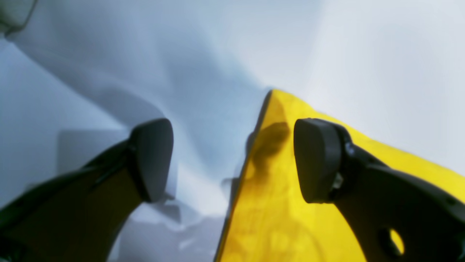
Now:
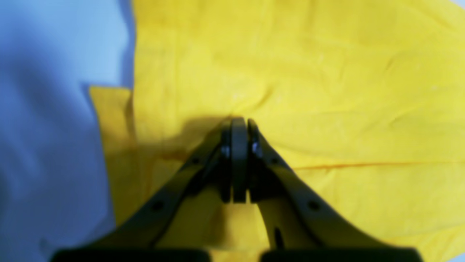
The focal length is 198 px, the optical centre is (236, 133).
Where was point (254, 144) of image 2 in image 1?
on the gripper
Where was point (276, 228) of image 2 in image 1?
on the gripper
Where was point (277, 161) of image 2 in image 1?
on the gripper
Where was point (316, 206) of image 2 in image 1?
on the gripper
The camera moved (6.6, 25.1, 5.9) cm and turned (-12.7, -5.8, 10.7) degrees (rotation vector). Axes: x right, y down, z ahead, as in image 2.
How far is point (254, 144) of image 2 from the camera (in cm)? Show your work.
Same point in image 1: it moves with the camera, so can't triangulate
Depth ≈ 9.3 cm
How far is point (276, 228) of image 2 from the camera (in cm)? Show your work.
Same point in image 1: it moves with the camera, so can't triangulate
Depth ≈ 8.0 cm
